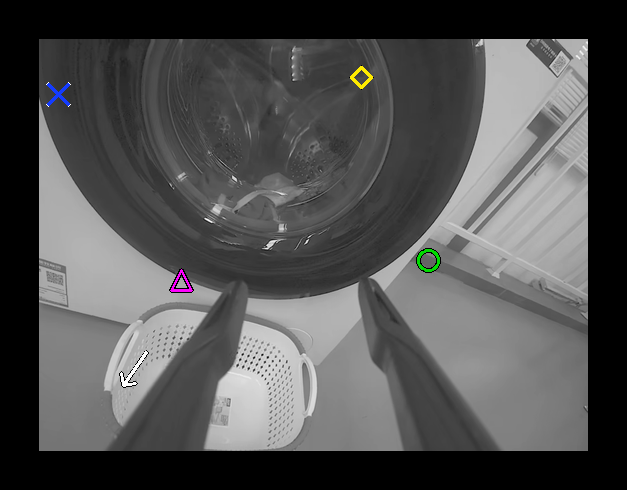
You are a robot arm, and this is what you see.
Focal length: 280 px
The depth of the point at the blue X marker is two hundred fifty-five millimetres.
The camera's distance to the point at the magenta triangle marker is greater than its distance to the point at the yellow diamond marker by one hundred twenty-eight millimetres.
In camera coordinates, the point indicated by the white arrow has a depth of three hundred seventy-four millimetres.
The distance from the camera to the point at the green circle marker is one thousand four hundred sixty-eight millimetres.
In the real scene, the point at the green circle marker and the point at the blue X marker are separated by one thousand five hundred three millimetres, point to point.
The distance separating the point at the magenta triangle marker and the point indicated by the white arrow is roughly one hundred sixty-three millimetres.
